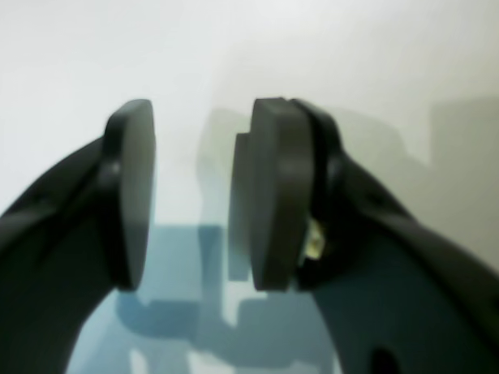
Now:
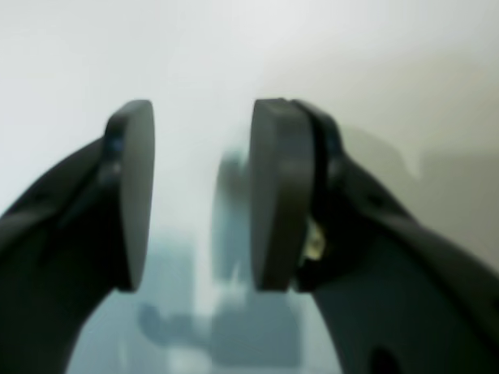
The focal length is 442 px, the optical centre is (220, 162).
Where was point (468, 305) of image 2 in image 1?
on the gripper
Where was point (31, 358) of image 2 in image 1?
on the gripper
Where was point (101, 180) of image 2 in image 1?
on the gripper
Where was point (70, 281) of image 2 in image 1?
on the gripper
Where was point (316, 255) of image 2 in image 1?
on the gripper
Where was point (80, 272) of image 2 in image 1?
on the gripper
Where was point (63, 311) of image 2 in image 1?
on the gripper
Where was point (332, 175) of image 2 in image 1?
on the gripper
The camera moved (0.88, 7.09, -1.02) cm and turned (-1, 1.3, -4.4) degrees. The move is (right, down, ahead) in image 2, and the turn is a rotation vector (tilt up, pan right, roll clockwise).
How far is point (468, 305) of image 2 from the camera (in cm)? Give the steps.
Match in image 1: it moves with the camera, so can't triangulate
Depth by eye ≈ 5.8 cm
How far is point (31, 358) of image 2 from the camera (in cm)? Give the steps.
Match in image 1: it moves with the camera, so can't triangulate
Depth by eye ≈ 7.3 cm
